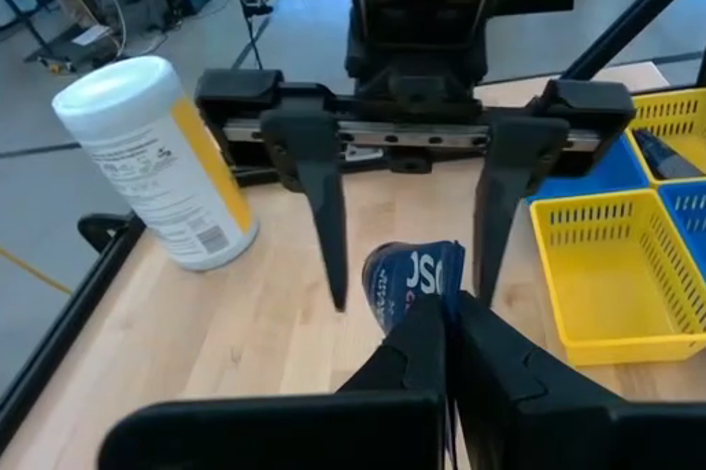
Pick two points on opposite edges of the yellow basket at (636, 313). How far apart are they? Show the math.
True size ≈ 11.6 cm
Opposite edges: (550, 294), (693, 261)
Size in pixels = √((693 − 550)² + (294 − 261)²) = 147 px
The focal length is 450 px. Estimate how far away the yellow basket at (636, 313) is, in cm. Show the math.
Depth = focal length × true size ÷ size in pixels = 450 × 11.6 ÷ 147 = 35.5 cm
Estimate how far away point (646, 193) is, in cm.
39.2
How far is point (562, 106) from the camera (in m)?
0.182
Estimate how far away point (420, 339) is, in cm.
7.8
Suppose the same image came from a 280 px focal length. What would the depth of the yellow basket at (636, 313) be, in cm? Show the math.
Depth = focal length × true size ÷ size in pixels = 280 × 11.6 ÷ 147 = 22.1 cm
